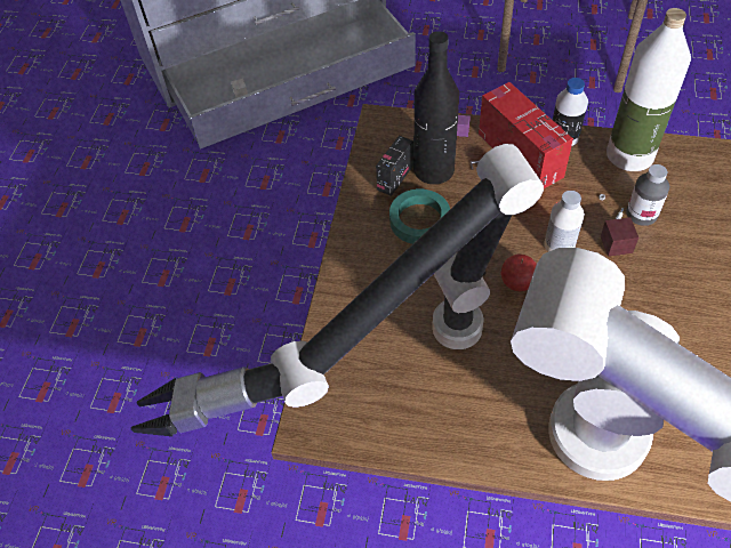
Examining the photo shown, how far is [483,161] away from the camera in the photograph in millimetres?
1002

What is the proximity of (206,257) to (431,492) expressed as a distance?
910mm

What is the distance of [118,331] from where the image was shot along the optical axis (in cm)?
210.1

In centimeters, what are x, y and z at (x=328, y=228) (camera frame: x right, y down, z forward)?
(-10.6, -12.9, 226.4)

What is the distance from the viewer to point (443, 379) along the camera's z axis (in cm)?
122.3

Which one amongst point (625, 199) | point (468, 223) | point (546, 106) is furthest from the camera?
point (546, 106)

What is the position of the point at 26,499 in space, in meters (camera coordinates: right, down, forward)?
(-0.785, 0.524, 1.851)

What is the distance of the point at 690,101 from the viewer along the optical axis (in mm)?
2489

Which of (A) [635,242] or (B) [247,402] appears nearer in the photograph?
(B) [247,402]

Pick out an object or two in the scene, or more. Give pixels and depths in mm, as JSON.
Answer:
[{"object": "bottle", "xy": [435, 117], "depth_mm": 1311}, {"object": "box", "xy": [394, 166], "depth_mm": 1390}]

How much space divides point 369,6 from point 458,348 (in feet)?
5.989

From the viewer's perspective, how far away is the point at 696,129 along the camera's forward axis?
7.934ft

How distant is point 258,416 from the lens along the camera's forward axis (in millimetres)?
1943

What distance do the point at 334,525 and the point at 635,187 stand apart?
993 millimetres

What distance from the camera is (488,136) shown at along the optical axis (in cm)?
148.5

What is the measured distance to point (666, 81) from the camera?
126.9 cm

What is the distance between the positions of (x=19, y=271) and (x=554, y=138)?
5.159ft

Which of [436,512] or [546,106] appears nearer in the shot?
[436,512]
